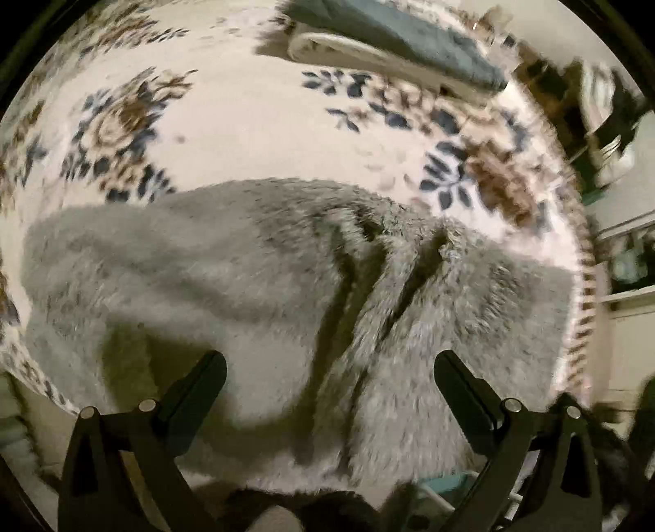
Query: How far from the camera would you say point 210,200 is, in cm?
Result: About 16.4 centimetres from the camera.
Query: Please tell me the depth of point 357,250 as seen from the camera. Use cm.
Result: Around 17.2 centimetres.
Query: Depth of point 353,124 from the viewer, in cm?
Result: That's 21.7 centimetres.
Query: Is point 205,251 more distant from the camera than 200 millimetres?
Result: no
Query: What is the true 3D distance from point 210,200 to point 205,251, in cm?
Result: They're about 3.8 centimetres apart.
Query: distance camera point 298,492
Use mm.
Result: 146 millimetres from the camera.
